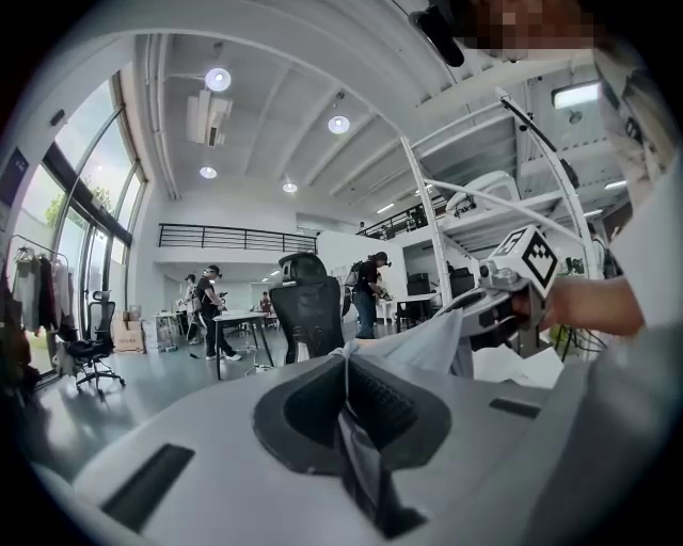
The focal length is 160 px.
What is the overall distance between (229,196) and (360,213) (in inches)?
271.78

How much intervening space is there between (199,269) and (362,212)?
8.797 meters

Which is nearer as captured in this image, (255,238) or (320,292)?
(320,292)

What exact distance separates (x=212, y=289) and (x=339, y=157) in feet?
19.850

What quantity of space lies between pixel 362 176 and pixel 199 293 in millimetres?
7044

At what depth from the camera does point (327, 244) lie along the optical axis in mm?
6565

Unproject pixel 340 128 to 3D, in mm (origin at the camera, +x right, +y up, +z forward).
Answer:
(-77, 3720, 3263)

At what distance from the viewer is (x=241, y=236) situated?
5383mm

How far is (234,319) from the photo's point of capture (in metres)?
1.717

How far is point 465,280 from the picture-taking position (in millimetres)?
2562

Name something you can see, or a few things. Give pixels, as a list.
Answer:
- round white ceiling lamps [219,80]

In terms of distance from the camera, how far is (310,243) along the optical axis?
718.7 cm

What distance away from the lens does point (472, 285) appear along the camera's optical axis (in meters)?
2.455

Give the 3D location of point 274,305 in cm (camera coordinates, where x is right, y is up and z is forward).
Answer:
(-45.5, -20.6, 100.1)

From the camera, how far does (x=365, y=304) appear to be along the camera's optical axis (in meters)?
2.138

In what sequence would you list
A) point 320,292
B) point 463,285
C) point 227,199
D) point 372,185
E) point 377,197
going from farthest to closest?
point 377,197 > point 372,185 > point 227,199 > point 463,285 > point 320,292

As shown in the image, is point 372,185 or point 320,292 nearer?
point 320,292

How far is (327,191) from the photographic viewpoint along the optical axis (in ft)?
24.465
